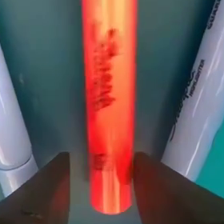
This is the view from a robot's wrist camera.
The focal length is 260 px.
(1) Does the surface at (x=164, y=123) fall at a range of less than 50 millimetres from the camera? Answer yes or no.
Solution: No.
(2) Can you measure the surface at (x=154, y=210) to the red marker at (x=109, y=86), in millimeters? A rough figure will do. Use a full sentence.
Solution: The surface at (x=154, y=210) and the red marker at (x=109, y=86) sit about 42 millimetres from each other.
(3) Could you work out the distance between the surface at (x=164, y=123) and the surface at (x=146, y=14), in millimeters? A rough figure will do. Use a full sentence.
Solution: Measured point to point, the surface at (x=164, y=123) and the surface at (x=146, y=14) are 47 millimetres apart.
